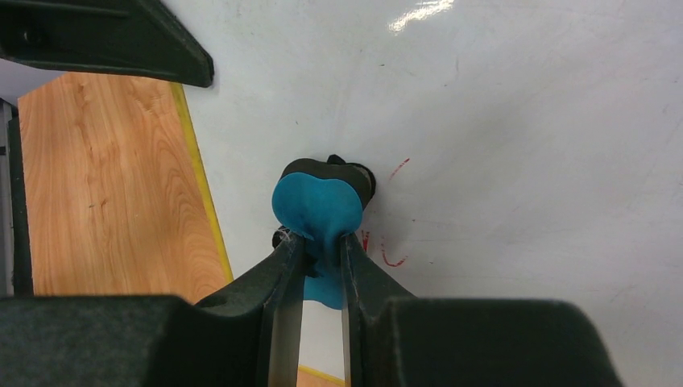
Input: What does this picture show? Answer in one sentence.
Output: A dark gripper holds a teal and black object over a glossy white surface with a few red marks, with wood grain visible at the left.
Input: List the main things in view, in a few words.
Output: Gripper, teal and black object, white surface, red marks, wooden surface, black object
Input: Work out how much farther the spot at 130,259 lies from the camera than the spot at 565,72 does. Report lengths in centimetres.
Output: approx. 22.9 centimetres
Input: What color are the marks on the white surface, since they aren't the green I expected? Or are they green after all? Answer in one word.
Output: Red
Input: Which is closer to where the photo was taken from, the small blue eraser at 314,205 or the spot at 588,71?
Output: the spot at 588,71
